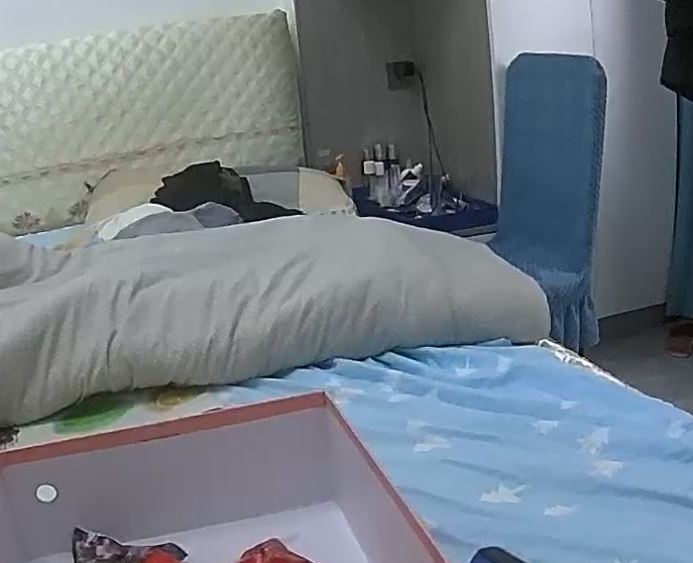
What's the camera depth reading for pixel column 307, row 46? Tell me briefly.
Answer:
Around 2.237 metres.
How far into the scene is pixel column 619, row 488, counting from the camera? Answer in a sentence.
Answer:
The depth is 0.682 metres.
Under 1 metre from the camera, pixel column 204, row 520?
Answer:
yes
